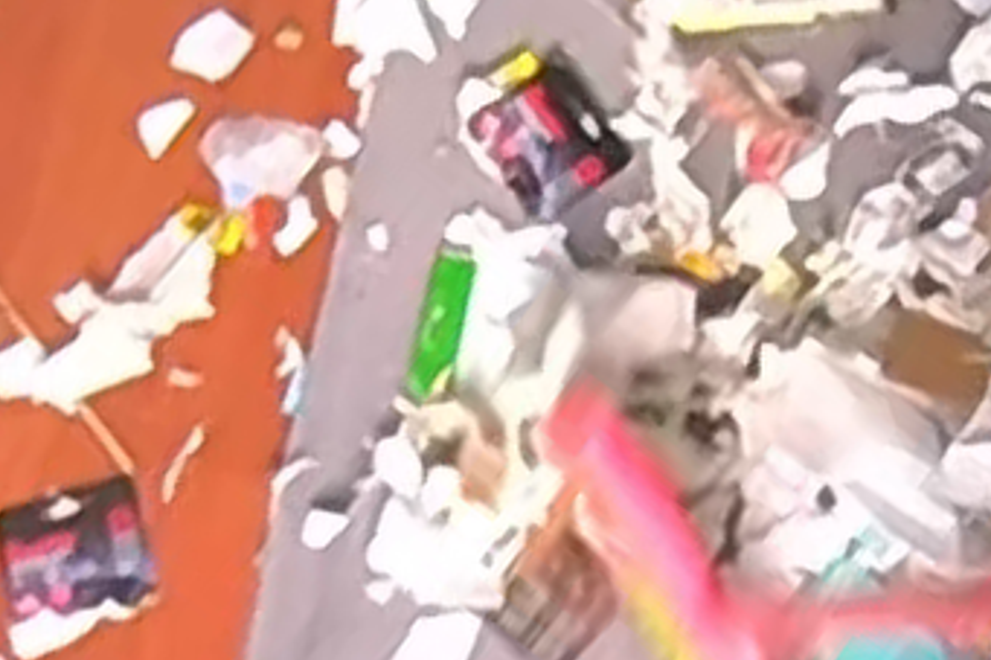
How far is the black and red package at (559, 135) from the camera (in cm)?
148.4
